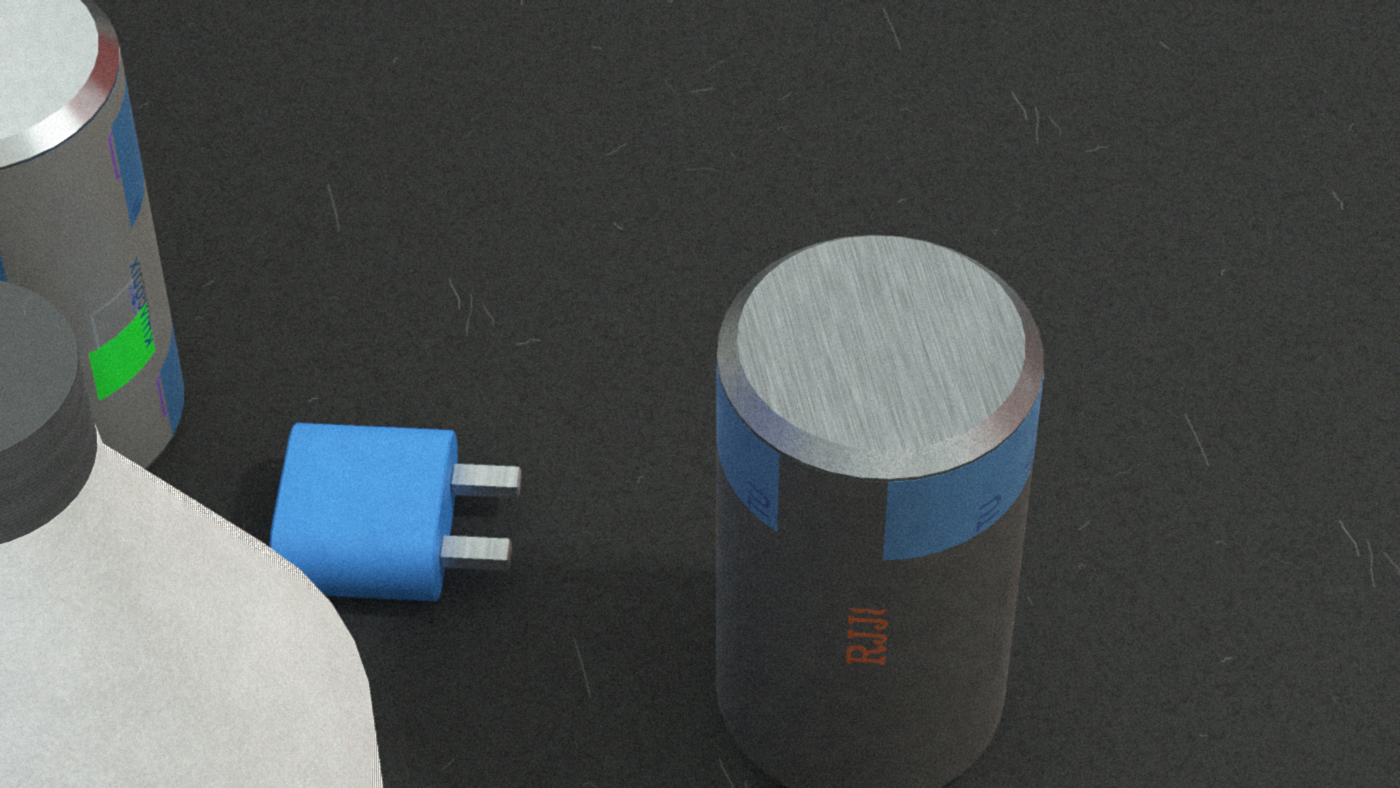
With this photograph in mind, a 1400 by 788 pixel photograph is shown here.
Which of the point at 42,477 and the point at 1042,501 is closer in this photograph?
the point at 42,477

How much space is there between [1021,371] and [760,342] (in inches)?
2.07

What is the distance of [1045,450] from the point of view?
774 millimetres

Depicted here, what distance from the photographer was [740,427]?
24.74 inches

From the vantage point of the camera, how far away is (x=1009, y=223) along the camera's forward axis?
826 mm

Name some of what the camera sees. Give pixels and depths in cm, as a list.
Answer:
- charger [381, 510]: 73.5 cm

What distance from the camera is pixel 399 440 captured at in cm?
75.0

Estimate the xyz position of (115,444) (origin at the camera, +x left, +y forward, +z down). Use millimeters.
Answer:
(139, 751, 12)

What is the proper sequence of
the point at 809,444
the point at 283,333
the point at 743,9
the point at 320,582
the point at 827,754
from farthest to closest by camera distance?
the point at 743,9, the point at 283,333, the point at 320,582, the point at 827,754, the point at 809,444

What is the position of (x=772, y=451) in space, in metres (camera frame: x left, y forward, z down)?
(-0.014, 0.623, 0.011)

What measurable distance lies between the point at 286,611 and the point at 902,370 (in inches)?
8.85

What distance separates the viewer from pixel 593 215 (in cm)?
82.8

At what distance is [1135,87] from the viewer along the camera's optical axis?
85.9cm

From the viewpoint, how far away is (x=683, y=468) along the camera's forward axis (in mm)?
771

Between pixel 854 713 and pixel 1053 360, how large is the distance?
15.2cm

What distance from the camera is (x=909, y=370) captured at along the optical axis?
62.9 cm

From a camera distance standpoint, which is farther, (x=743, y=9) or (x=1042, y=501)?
(x=743, y=9)

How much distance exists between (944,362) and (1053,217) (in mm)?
206
